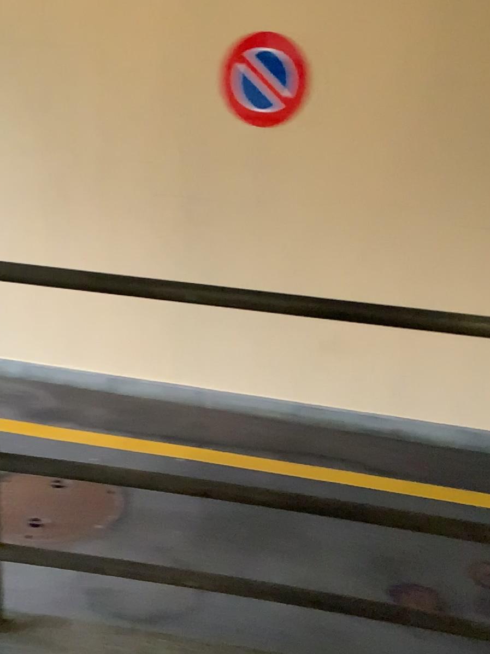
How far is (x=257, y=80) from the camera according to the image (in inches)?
195

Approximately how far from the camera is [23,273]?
181 cm

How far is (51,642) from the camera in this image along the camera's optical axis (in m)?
2.06

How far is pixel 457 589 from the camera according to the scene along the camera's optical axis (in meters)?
3.80

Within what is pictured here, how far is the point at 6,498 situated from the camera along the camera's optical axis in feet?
14.3

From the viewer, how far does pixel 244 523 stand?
4.31m

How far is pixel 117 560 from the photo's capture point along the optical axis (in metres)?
1.94

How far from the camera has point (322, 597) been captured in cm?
183

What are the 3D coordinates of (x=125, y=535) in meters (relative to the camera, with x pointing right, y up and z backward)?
(-0.60, -1.05, -4.32)

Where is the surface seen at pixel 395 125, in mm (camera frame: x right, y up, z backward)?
(830, 1101, -4854)

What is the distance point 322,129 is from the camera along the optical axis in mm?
4986

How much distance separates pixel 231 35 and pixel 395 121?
1041 mm

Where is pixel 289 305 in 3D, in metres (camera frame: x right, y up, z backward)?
(0.09, 0.04, -1.79)
